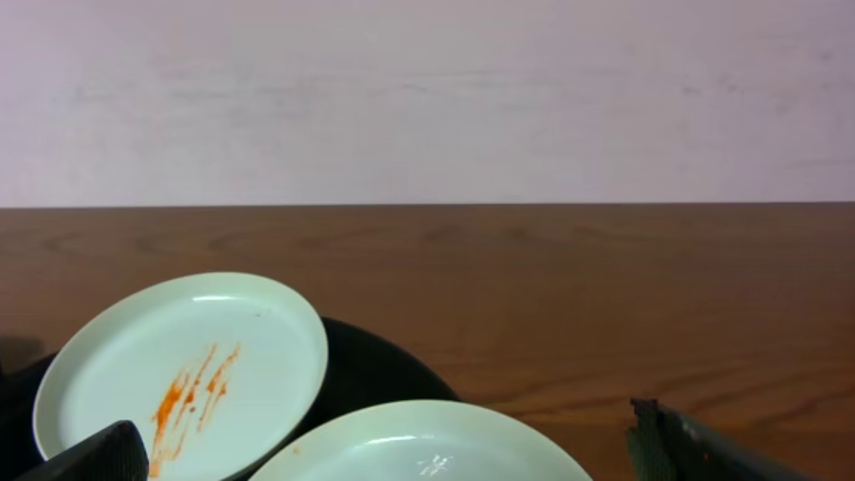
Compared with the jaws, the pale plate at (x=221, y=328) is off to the left.
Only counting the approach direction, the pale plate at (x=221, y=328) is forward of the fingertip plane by 246 millimeters.
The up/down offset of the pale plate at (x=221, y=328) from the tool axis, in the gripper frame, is 120 millimeters down.
